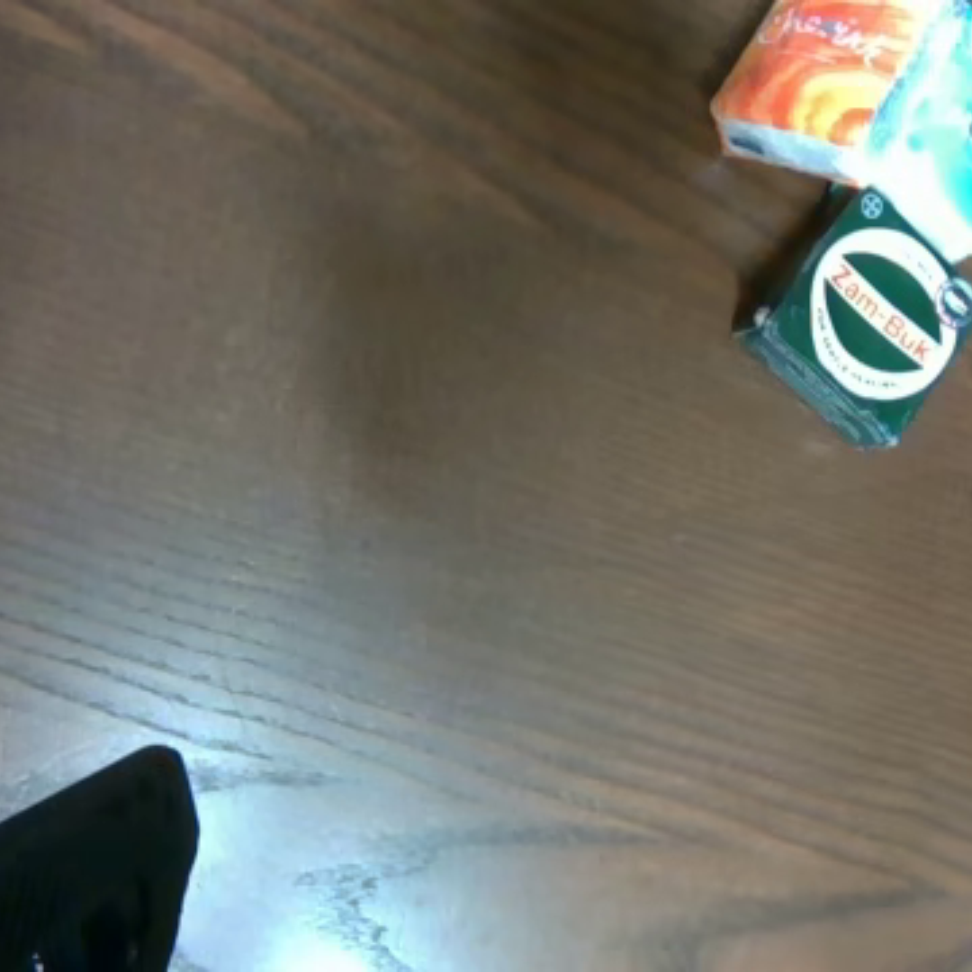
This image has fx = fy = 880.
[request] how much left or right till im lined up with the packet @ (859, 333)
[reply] 83 millimetres right
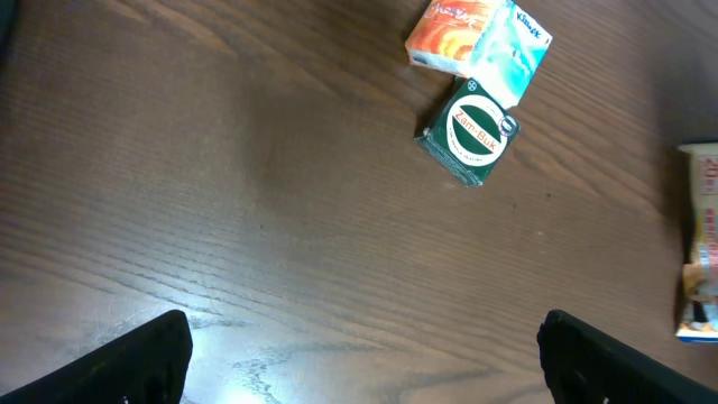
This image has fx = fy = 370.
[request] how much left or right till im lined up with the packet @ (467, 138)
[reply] 83 millimetres right
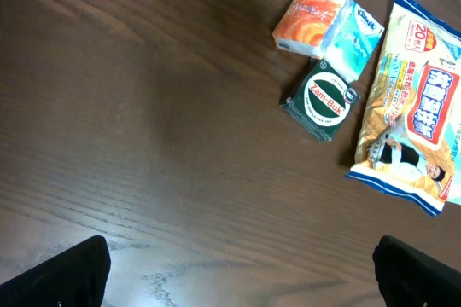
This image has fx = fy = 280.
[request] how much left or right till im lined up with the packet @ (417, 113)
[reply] 192 millimetres right
